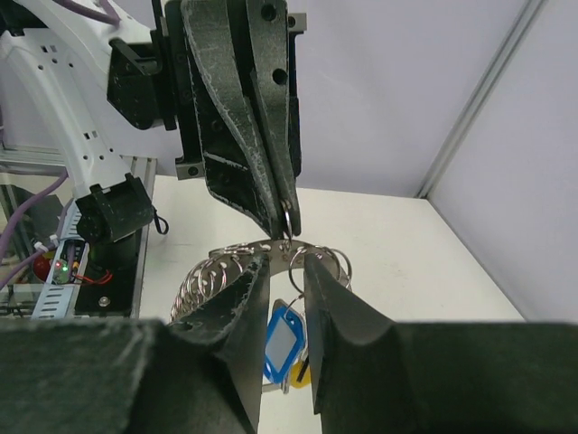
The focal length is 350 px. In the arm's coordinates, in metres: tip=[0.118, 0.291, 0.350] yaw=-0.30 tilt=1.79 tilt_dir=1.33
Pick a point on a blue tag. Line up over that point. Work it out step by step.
Blue tag: pixel (285, 334)
Spot straight below the gripper: (285, 264)
Offset right in the image ~ 0.007 m
Offset up in the image ~ -0.013 m
Image right, in the arm's axes = (cos(yaw), sin(yaw)) = (cos(-0.30), sin(-0.30)) = (0.955, -0.296)
Image up, in the arm's axes = (-sin(yaw), cos(yaw)) = (0.296, 0.955)
Move = offset right * image right + offset up * image up = 0.007 * (0.955, -0.296) + (-0.013) * (0.296, 0.955) = (0.003, -0.014) m
Target = tip + move = (0.118, 0.291) + (0.003, -0.014) = (0.121, 0.277) m
Length of the move = sqrt(0.003**2 + (-0.014)**2) = 0.014 m
Lined up before the move (within 0.02 m)? 0.014 < 0.02, so yes
